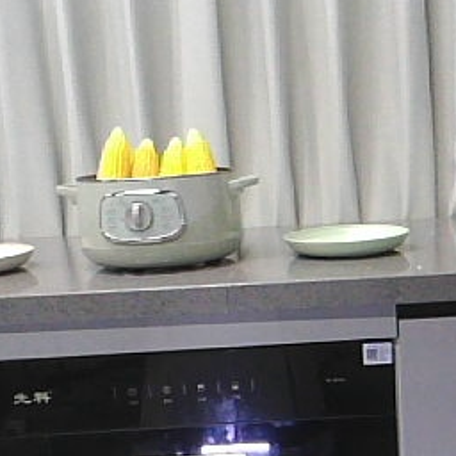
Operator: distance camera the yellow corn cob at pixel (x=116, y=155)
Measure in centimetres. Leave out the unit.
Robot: 135.9
